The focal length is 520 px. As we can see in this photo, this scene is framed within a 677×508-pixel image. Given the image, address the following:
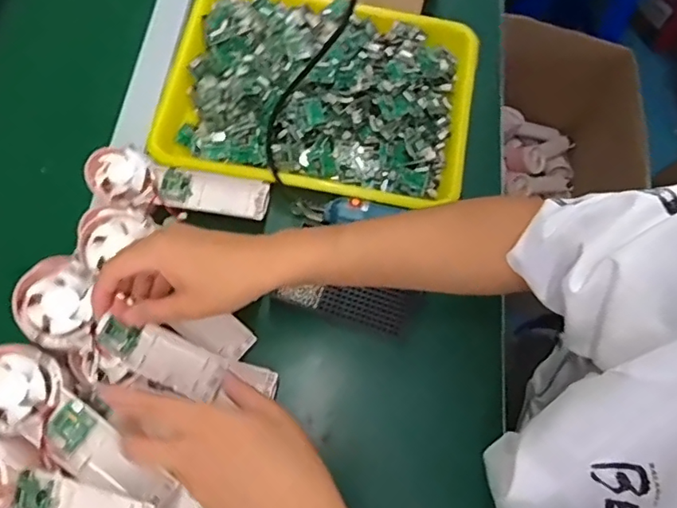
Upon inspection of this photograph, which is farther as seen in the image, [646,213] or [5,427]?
[5,427]

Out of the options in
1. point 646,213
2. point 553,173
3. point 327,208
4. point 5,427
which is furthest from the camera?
point 553,173

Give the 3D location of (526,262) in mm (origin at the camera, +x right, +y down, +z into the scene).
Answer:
(143, 6, 394)

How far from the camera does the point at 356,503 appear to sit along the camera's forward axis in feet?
1.666

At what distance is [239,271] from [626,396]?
26.6cm

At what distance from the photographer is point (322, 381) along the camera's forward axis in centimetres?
54.2

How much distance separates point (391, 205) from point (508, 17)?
72.0cm

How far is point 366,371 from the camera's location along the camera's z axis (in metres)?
0.550

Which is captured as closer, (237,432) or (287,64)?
(237,432)

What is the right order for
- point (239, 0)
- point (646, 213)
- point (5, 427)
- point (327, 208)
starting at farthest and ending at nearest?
point (239, 0)
point (327, 208)
point (5, 427)
point (646, 213)

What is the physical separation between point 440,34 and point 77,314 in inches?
19.29

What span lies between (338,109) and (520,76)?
0.734 m

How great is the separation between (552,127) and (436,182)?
806 millimetres

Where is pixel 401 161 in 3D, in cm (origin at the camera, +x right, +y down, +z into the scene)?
(6.8, -10.0, 56.2)

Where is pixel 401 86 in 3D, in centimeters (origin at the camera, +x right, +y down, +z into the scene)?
(6.7, -17.6, 54.7)

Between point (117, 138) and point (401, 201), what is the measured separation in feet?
1.209

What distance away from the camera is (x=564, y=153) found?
4.066ft

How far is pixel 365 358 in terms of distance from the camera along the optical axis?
0.552 meters

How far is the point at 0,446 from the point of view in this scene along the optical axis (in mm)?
386

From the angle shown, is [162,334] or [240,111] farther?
[240,111]

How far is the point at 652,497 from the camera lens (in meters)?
0.292

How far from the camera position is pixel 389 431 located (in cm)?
53.1

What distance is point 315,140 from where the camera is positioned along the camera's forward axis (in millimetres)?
565
